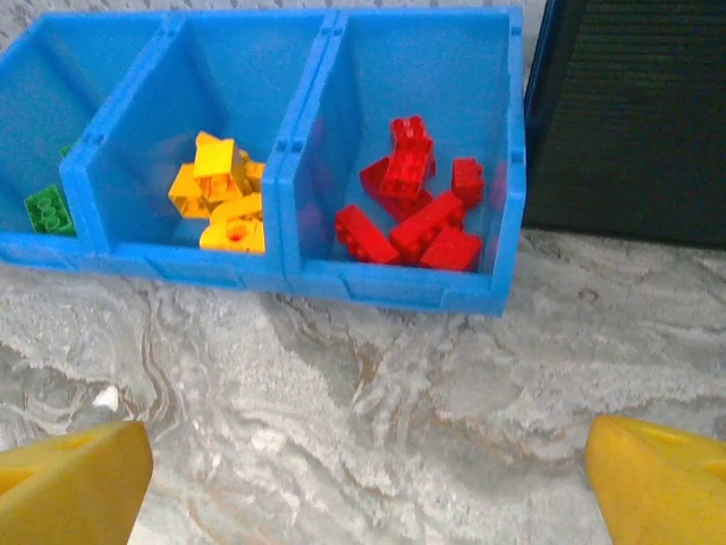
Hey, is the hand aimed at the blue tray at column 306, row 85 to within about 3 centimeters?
Nope.
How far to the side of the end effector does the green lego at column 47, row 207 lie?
Left 29.9 centimeters.
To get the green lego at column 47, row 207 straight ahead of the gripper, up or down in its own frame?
Down.
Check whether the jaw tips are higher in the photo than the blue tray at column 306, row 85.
Nope.
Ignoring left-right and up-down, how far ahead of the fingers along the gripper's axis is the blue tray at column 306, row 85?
28.7 centimeters.
